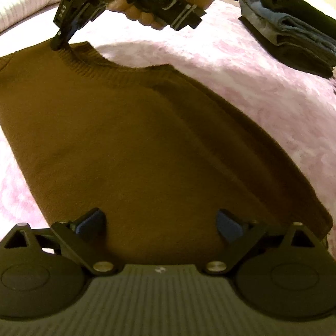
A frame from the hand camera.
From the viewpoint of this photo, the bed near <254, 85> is 30.7 cm away.
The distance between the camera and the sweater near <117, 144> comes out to 17.5 cm.
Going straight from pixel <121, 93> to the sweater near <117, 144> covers 6.6 cm.
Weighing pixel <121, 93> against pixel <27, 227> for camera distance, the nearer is pixel <27, 227>.
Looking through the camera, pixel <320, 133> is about 28.9 cm away.
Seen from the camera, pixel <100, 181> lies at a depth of 15.9 cm.
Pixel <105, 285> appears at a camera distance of 5.1 cm.
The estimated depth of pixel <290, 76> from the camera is 36.9 cm.
